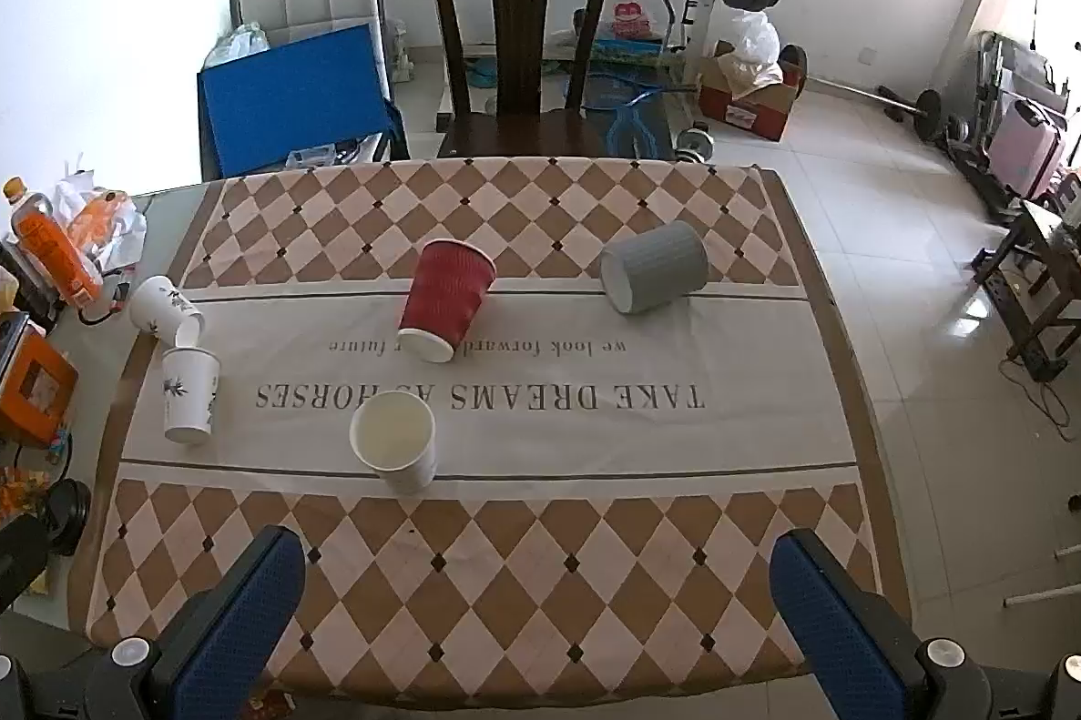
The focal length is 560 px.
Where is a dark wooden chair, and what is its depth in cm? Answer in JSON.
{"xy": [518, 26], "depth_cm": 119.7}
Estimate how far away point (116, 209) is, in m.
0.679
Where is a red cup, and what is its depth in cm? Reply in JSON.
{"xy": [445, 297], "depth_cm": 55.9}
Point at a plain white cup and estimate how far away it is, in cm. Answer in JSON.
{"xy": [395, 442], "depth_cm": 45.6}
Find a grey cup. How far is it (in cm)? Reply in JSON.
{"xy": [652, 278], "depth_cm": 58.0}
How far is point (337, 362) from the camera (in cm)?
59.0
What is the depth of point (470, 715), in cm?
96.6
